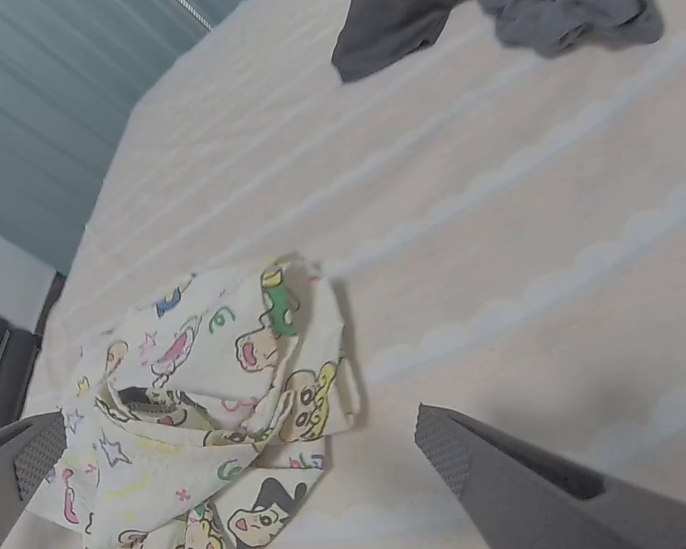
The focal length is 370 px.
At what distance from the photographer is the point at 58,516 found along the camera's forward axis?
211mm

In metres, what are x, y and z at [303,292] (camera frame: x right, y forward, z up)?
(-0.024, 0.229, -0.011)

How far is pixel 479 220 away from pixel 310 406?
0.460 ft

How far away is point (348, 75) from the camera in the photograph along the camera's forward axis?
364 mm

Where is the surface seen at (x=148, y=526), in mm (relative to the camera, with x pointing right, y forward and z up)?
(-101, 175, -150)

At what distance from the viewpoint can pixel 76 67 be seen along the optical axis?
1114 mm

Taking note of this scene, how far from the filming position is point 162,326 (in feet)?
0.875

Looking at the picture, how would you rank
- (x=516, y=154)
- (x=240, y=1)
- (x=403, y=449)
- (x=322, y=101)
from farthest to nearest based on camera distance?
(x=240, y=1), (x=322, y=101), (x=516, y=154), (x=403, y=449)

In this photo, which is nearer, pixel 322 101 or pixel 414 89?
pixel 414 89

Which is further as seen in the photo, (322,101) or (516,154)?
(322,101)

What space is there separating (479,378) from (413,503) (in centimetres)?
6.4

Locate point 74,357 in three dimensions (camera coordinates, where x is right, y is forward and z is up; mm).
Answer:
(-347, 408, -122)

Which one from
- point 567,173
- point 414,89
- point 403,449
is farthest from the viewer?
point 414,89

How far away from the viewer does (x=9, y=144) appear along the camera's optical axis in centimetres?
122.1

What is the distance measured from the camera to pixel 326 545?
0.167 metres

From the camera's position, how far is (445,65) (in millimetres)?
299

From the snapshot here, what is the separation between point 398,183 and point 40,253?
230.3 centimetres

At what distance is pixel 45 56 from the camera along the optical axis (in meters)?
1.025

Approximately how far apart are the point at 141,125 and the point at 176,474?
0.960 m

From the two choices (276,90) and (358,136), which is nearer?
(358,136)

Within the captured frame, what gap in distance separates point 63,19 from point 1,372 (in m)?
1.676

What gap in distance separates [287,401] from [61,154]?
1.863m

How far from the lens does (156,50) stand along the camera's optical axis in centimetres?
118.0
